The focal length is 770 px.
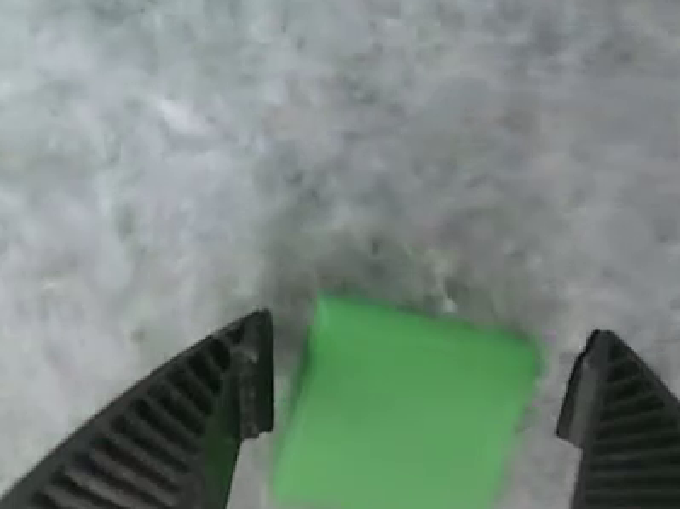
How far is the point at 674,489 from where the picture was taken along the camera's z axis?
0.091 metres

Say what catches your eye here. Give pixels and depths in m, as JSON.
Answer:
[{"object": "green square", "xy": [403, 412], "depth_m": 0.121}]

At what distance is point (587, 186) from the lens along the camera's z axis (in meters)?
0.119

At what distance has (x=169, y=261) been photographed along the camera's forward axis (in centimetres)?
11.9

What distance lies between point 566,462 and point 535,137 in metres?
0.058

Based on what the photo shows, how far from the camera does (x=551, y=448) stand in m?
0.136

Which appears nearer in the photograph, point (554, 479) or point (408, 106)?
point (408, 106)

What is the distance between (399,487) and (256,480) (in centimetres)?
2.5

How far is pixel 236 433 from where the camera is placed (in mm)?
114

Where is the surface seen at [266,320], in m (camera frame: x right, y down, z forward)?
(-0.011, 0.010, 0.118)

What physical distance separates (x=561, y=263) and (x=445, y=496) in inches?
1.63

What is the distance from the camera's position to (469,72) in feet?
0.367

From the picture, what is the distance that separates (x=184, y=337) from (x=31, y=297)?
2.5cm

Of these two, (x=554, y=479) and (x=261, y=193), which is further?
(x=554, y=479)

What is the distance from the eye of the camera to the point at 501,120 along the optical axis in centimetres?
11.5

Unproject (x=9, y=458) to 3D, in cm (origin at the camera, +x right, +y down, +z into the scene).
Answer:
(-5.5, 3.4, 13.0)

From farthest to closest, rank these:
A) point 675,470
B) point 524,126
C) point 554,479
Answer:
point 554,479
point 524,126
point 675,470

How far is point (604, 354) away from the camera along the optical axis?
0.111 meters
